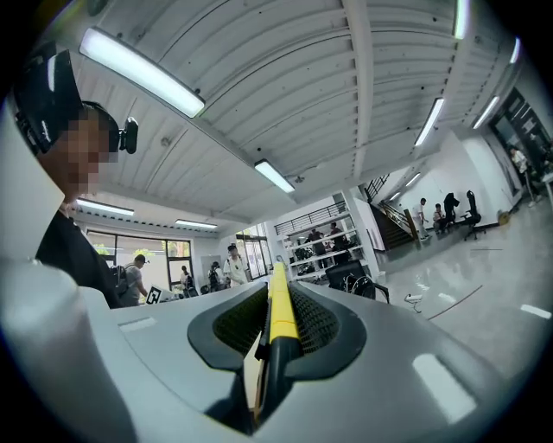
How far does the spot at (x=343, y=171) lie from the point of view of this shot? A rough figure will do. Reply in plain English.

3.2 meters, roughly.

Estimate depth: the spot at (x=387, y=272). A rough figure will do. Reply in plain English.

2.9 meters from the camera.

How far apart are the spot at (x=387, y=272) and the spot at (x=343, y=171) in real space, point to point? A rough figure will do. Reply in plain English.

It's about 3.0 meters.

